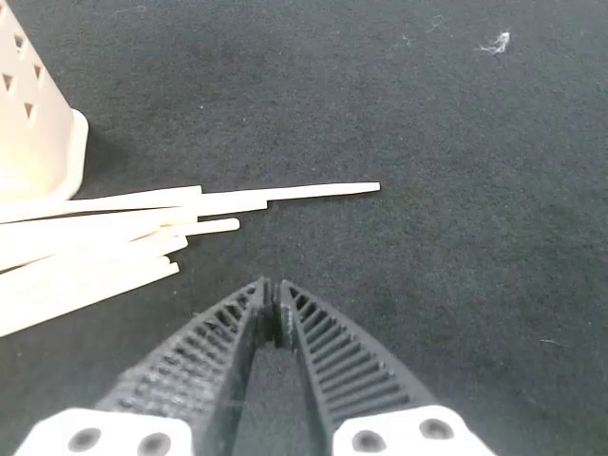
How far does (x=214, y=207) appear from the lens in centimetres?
21.0

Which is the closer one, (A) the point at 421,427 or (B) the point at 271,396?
(A) the point at 421,427

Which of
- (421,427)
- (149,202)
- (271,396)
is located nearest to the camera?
(421,427)

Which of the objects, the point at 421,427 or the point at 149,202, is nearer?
the point at 421,427

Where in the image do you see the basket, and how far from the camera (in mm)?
(33,124), 187 mm

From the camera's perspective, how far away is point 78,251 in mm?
198

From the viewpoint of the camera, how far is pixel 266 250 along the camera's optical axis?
7.87 inches

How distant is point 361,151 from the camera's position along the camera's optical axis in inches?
8.85

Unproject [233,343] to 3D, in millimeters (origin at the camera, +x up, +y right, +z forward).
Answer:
(-29, -15, 102)

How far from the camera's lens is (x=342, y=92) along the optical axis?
24.6 cm

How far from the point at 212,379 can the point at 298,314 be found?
1.31 inches

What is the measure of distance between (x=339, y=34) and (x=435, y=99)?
0.249 ft

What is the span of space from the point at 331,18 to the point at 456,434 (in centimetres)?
26.2

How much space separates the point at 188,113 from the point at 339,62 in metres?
0.094

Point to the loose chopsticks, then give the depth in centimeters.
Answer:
[86,247], 19.8 centimeters

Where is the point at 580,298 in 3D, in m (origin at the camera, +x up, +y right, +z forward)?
(-0.033, 0.120, 0.184)

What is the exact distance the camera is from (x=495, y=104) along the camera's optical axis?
237 mm

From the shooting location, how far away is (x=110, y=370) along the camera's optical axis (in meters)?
0.177

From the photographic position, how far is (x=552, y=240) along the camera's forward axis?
197mm
